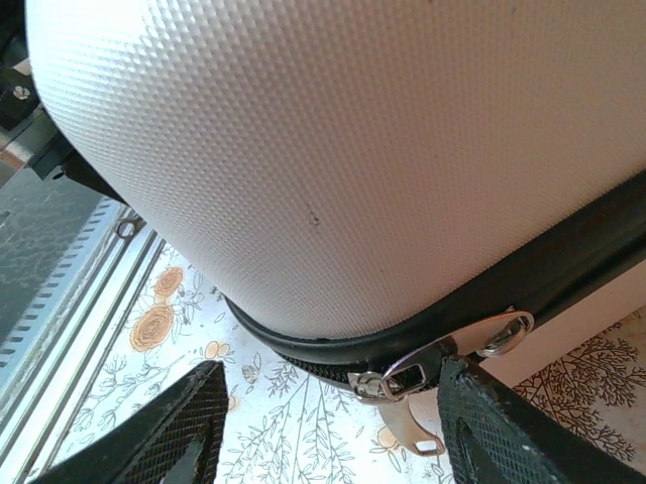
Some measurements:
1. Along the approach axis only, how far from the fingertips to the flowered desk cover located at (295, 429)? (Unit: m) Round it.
0.07
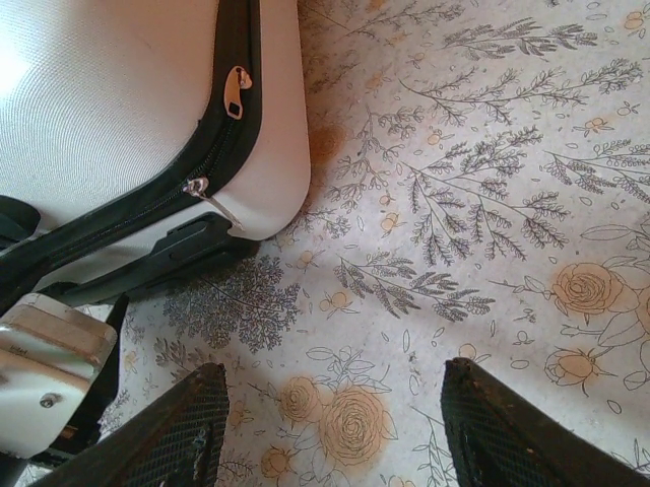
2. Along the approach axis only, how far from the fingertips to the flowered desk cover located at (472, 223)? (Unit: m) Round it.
0.15
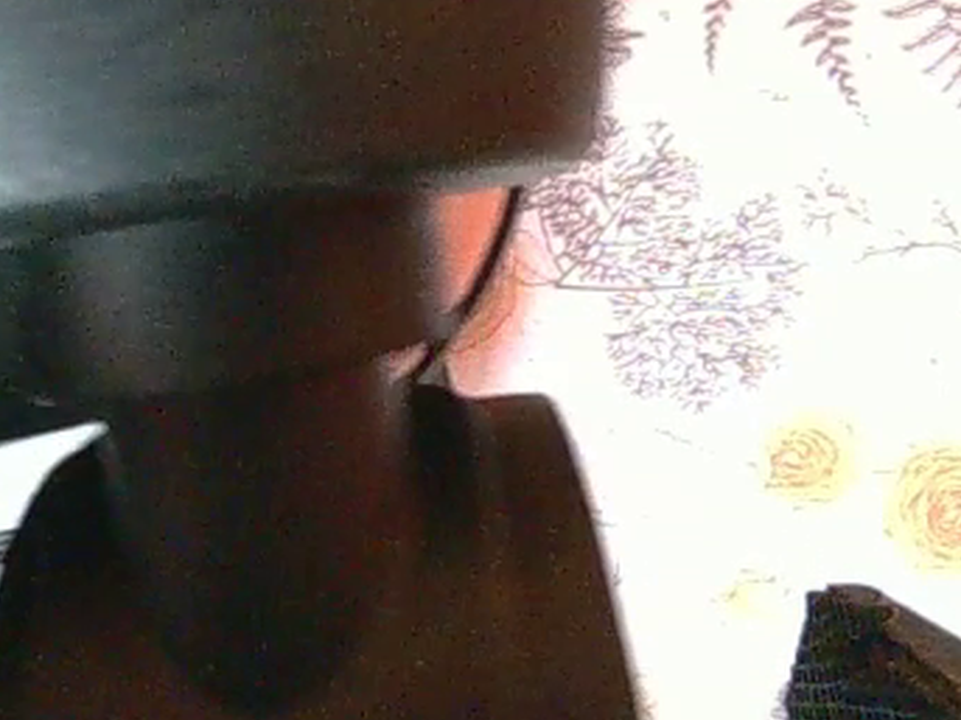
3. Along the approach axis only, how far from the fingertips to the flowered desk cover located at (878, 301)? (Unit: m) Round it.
0.17
